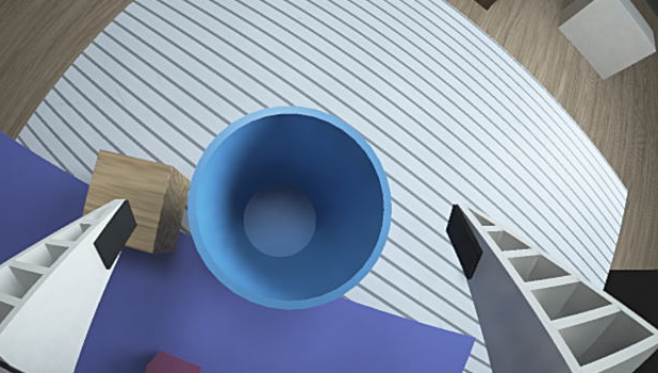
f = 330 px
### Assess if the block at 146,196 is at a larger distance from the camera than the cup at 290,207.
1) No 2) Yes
1

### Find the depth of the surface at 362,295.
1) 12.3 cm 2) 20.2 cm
2

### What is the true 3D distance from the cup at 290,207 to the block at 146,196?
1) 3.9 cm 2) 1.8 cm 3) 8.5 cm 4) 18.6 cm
3

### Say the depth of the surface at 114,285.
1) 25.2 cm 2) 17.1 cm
2

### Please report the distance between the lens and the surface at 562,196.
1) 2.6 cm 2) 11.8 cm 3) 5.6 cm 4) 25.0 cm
4

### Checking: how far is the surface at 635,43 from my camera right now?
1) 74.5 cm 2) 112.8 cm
2

